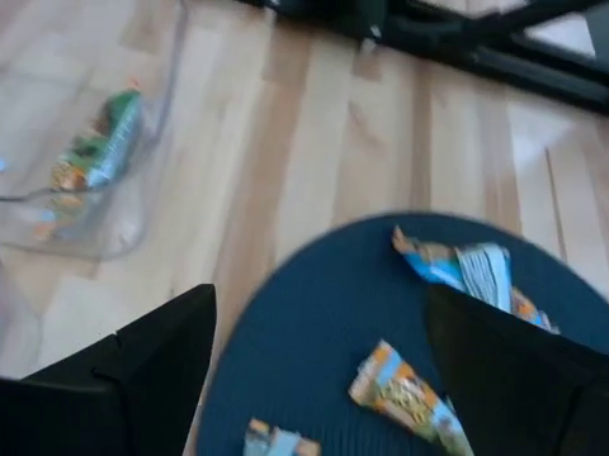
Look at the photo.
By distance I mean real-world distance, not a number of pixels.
Measured point to point, the point at (291, 386) and the point at (202, 57) are 30.4 cm apart.
From the look of it, the point at (202, 57) is 38.6 cm from the camera.
Straight-line distance, the point at (10, 185) to the point at (5, 32): 16.0 cm.
The estimated depth of the point at (291, 386) from the camera is 26.6 cm.
Between the point at (10, 185) and the point at (71, 96), the one more in the foreground is the point at (10, 185).
The distance from the camera to the point at (466, 350) is 8.7 cm.
The depth of the point at (5, 32) is 34.2 cm.
